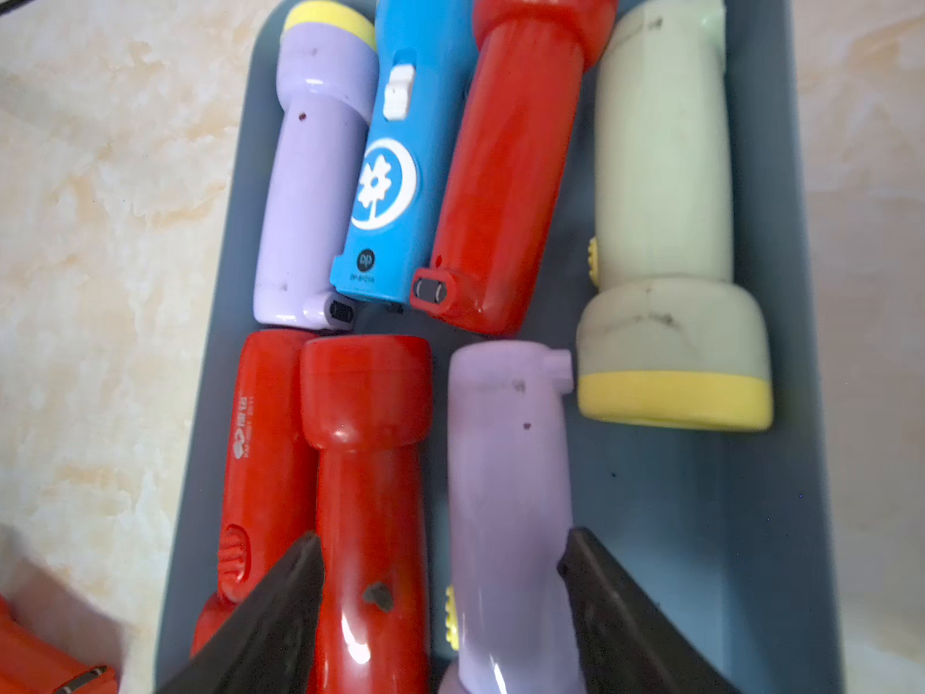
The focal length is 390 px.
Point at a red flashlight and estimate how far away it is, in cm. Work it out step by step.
Position in the image: (366, 377)
Edge pixels: (317, 515), (423, 515)
Apparent span = 423 − 317 = 106 px
Actual span ≈ 3.4 cm
Depth = focal length × actual span / apparent span = 390 × 3.4 / 106 = 12.5 cm
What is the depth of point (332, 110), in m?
0.147
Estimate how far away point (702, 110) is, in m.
0.103
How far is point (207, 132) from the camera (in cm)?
23.6
